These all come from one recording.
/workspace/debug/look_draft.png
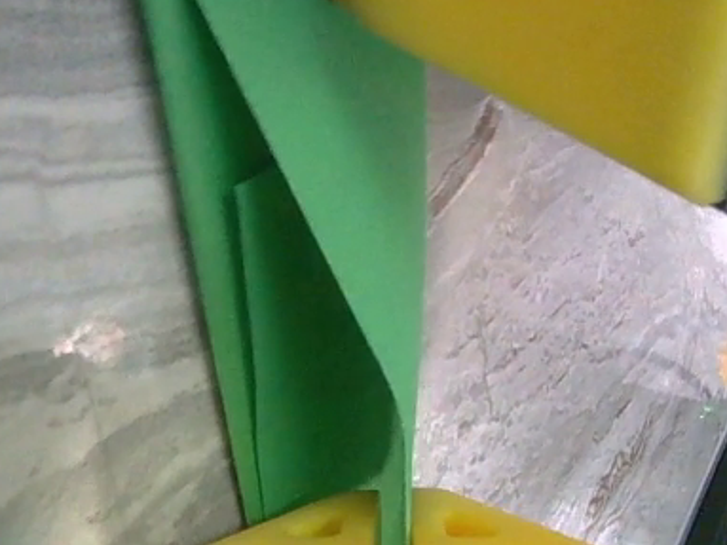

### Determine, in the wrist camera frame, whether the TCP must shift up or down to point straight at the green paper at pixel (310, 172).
up

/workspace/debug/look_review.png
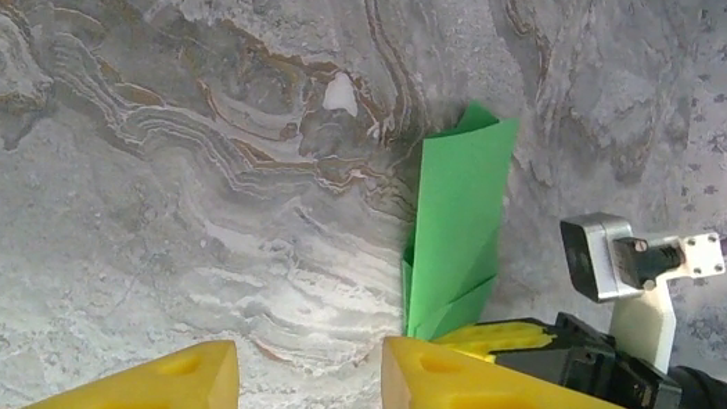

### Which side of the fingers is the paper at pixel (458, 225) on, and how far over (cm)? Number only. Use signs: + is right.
8.5

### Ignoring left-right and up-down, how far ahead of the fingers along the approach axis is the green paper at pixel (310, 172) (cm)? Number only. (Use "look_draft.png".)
0.6

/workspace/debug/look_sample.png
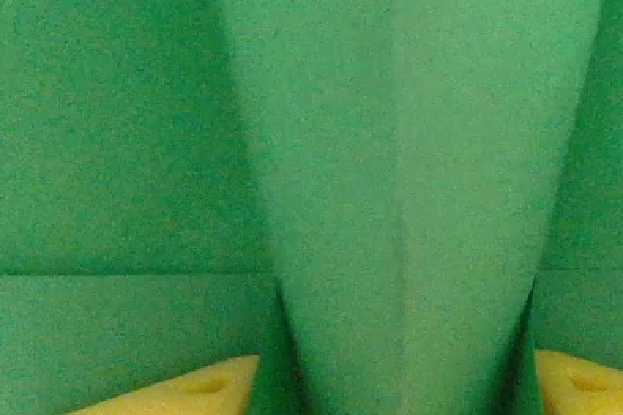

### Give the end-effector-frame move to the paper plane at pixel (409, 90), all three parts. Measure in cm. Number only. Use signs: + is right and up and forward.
0.1, 5.3, -1.6

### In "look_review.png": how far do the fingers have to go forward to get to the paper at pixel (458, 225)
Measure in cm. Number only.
18.8

